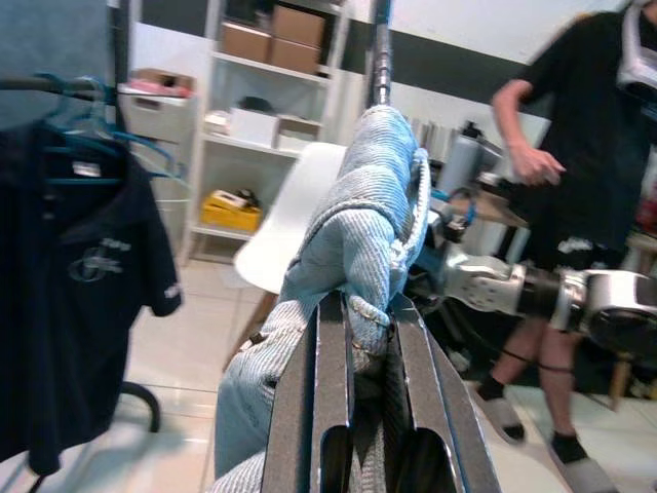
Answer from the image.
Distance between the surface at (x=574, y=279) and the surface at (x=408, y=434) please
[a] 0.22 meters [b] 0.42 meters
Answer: [b] 0.42 meters
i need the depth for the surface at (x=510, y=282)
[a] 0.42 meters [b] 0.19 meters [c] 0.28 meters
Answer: [a] 0.42 meters
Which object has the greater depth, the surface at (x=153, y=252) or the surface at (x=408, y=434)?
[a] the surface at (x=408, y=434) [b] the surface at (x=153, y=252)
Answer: [b] the surface at (x=153, y=252)
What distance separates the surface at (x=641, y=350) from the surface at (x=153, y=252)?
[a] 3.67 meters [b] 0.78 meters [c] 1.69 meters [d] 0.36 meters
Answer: [b] 0.78 meters
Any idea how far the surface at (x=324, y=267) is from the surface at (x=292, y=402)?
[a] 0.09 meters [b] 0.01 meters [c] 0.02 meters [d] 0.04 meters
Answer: [d] 0.04 meters
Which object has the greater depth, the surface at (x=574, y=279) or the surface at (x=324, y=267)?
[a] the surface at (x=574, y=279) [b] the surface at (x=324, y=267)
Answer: [a] the surface at (x=574, y=279)
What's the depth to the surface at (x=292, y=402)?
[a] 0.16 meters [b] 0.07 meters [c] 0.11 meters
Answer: [b] 0.07 meters
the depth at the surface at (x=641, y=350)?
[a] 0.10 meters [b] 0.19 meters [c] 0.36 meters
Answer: [c] 0.36 meters
